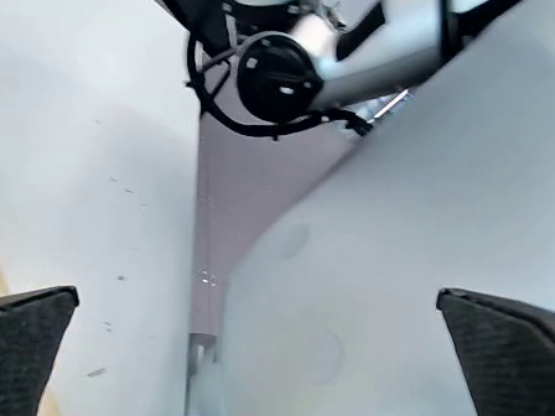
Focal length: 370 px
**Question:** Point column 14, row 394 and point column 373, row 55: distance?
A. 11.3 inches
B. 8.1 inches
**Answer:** A

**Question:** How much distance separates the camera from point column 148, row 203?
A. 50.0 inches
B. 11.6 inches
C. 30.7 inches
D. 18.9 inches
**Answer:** B

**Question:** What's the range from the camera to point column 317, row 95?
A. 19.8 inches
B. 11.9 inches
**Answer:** B

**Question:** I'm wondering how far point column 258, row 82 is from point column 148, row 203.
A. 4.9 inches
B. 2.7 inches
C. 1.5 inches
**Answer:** A

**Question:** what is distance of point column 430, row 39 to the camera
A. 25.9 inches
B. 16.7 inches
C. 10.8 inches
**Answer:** C

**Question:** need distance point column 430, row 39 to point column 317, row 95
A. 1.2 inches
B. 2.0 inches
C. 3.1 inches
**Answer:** C

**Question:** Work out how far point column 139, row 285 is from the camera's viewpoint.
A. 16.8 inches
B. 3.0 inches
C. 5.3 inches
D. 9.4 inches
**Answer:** D

